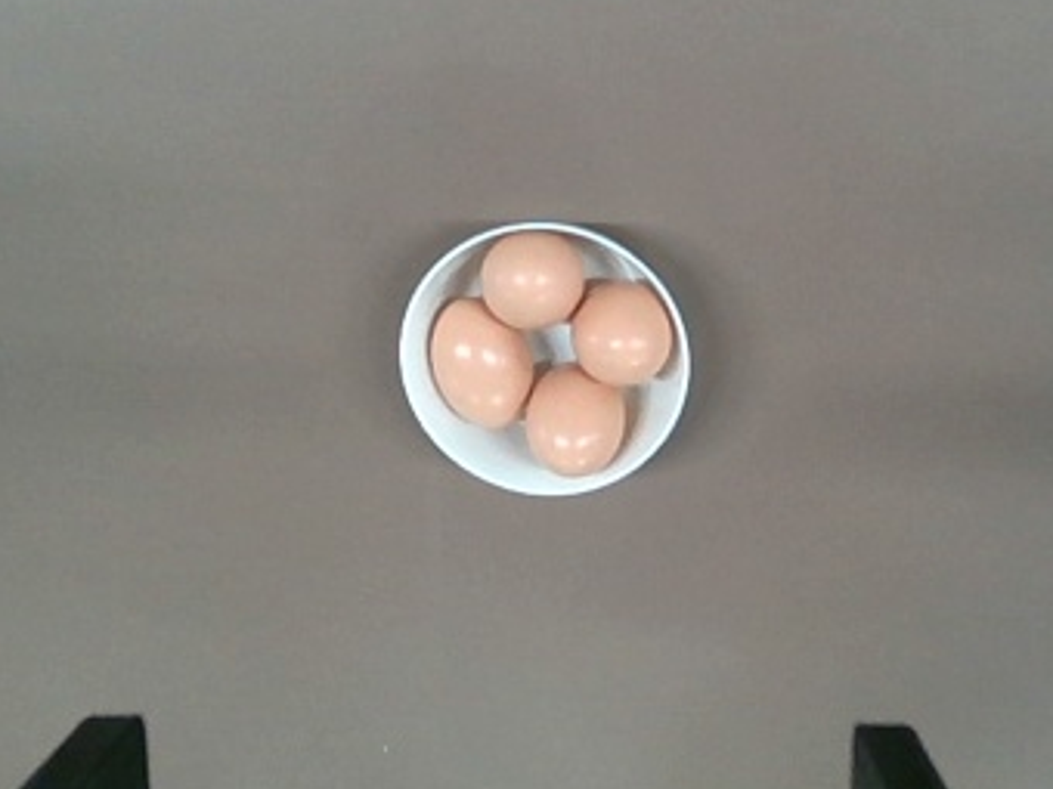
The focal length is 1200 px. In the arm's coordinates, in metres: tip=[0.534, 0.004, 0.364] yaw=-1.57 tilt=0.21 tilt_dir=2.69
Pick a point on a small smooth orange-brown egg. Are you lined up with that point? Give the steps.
Small smooth orange-brown egg: at (571, 409)
Where the gripper would land: (634, 197)
Offset right in the picture ≈ -0.024 m
Offset up in the picture ≈ -0.079 m
Picture right, in the arm's axes = (cos(yaw), sin(yaw)) = (cos(-1.57), sin(-1.57)) = (0.001, -1.000)
Picture up, in the arm's axes = (-sin(yaw), cos(yaw)) = (1.000, 0.001)
Move = offset right × picture right + offset up × picture up = -0.024 × (0.001, -1.000) + (-0.079) × (1.000, 0.001) = (-0.079, 0.024) m
New position = tip + move = (0.534, 0.004) + (-0.079, 0.024) = (0.455, 0.028) m
Length of the move = √((-0.079)² + 0.024²) = 0.083 m
Lined up (within 0.02 m)? 0.083 ≥ 0.02, so no
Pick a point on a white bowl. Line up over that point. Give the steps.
White bowl: at (497, 456)
Where the gripper would land: (634, 197)
Offset right in the picture ≈ -0.057 m
Offset up in the picture ≈ -0.107 m
Picture right, in the arm's axes = (cos(yaw), sin(yaw)) = (cos(-1.57), sin(-1.57)) = (0.001, -1.000)
Picture up, in the arm's axes = (-sin(yaw), cos(yaw)) = (1.000, 0.001)
Move = offset right × picture right + offset up × picture up = -0.057 × (0.001, -1.000) + (-0.107) × (1.000, 0.001) = (-0.107, 0.057) m
New position = tip + move = (0.534, 0.004) + (-0.107, 0.057) = (0.427, 0.061) m
Length of the move = √((-0.107)² + 0.057²) = 0.121 m
Lined up before moving (within 0.02 m)? 0.121 ≥ 0.02, so no
